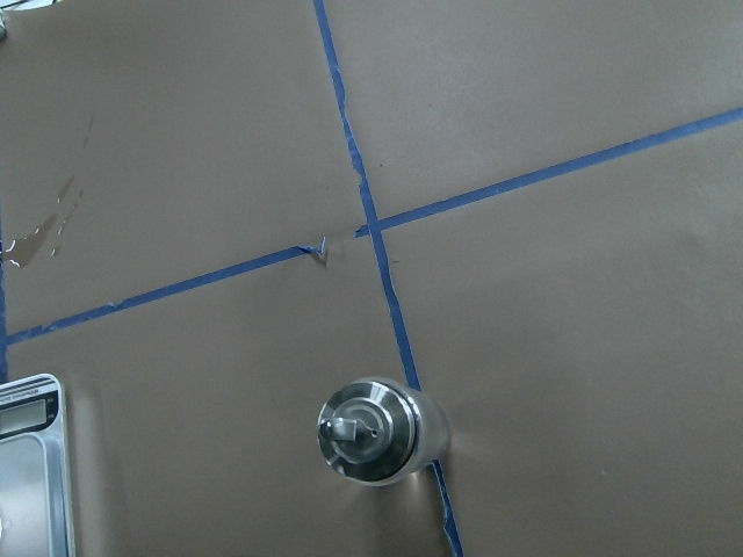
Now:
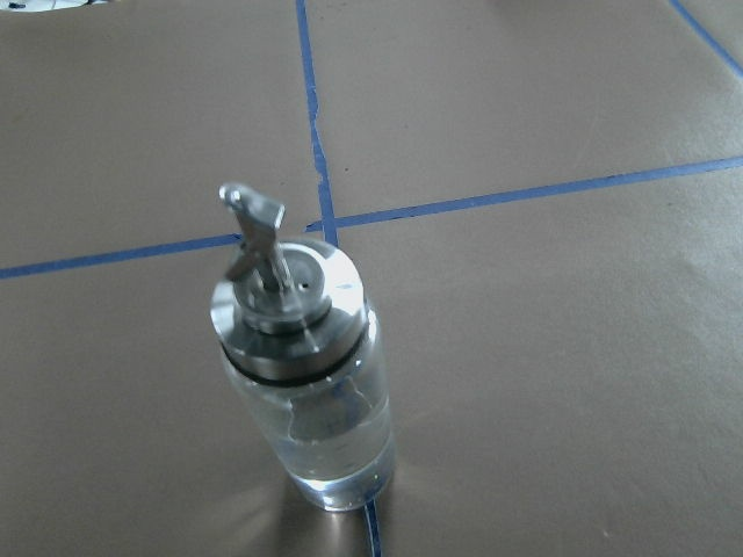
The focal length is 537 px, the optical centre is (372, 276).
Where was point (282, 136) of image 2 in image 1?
[318, 132]
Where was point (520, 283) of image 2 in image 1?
[541, 270]
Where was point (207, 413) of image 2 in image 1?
[311, 404]
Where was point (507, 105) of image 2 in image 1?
[527, 64]
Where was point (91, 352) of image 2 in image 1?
[216, 363]
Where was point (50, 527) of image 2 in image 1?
[228, 491]
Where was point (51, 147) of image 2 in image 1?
[124, 172]
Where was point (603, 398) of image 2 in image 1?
[607, 369]
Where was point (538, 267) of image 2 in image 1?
[556, 252]
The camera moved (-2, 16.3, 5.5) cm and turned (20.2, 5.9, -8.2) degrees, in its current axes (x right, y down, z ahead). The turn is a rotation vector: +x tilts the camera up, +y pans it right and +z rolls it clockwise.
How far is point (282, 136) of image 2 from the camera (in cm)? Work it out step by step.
Match in image 1: (318, 132)
Lens distortion: small
With the camera's turn undone = (318, 132) rotated by (-20.2, -5.9, 8.2) degrees = (271, 314)
Shift in y = 314 − 136 = 178 px
Pixels from centre = 314 − 276 = 38 px
Depth = (focal length × move down − pixels from centre × move ahead) / shift = (537 × 16.3 − 38 × 5.5) / 178 = (8753.1 − 209) / 178 = 8544.1 / 178 = 48.0 cm
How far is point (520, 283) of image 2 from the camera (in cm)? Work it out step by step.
Match in image 1: (541, 270)
Lens distortion: small
With the camera's turn undone = (541, 270) rotated by (-20.2, -5.9, 8.2) degrees = (476, 486)
Shift in y = 486 − 283 = 203 px
Pixels from centre = 486 − 276 = 210 px
Depth = (focal length × move down − pixels from centre × move ahead) / shift = (537 × 16.3 − 210 × 5.5) / 203 = (8753.1 − 1155) / 203 = 7598.1 / 203 = 37.4 cm
